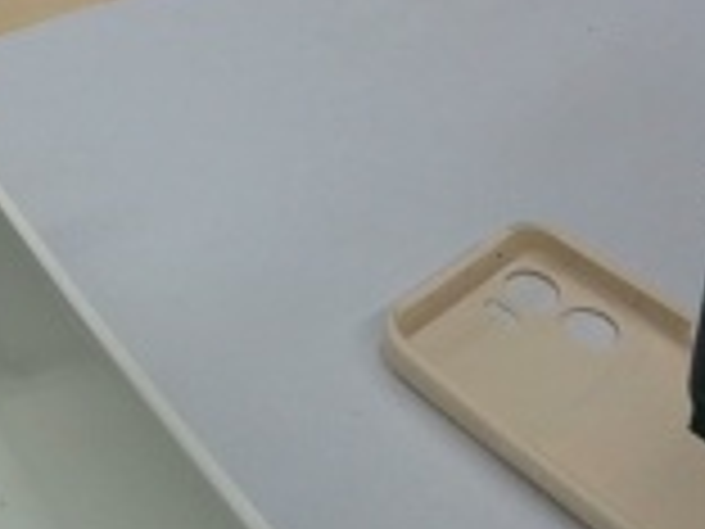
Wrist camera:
depth of pixel (481, 499) (cm): 27
d(pixel (481, 499), the beige case at pixel (594, 373)) (cm): 6
far object pixel (395, 101) vs pixel (381, 318): pixel (395, 101)
farther of pixel (350, 106) and the beige case at pixel (594, 373): pixel (350, 106)
pixel (395, 449) camera depth (cm): 28
